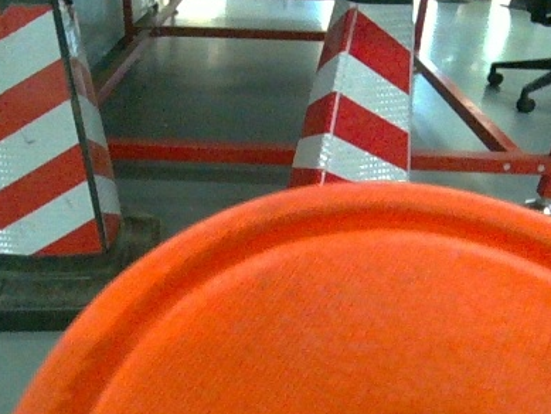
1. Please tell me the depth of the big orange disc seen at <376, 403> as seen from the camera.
93 millimetres
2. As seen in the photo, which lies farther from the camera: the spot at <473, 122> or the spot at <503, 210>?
the spot at <473, 122>
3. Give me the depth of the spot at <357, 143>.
977 millimetres
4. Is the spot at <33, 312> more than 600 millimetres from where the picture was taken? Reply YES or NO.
YES
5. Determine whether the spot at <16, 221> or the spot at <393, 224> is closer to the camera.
the spot at <393, 224>
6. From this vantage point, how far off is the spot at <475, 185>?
1530 millimetres
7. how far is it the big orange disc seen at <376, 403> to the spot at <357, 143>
903 millimetres
